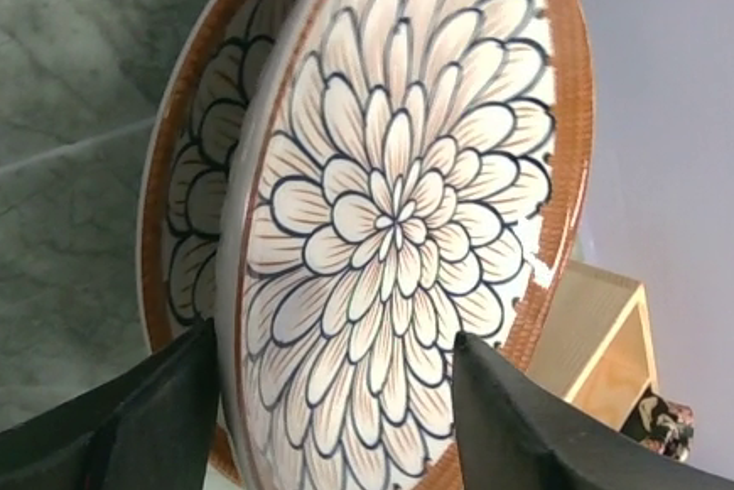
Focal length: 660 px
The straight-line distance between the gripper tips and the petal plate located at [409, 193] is 3 inches.
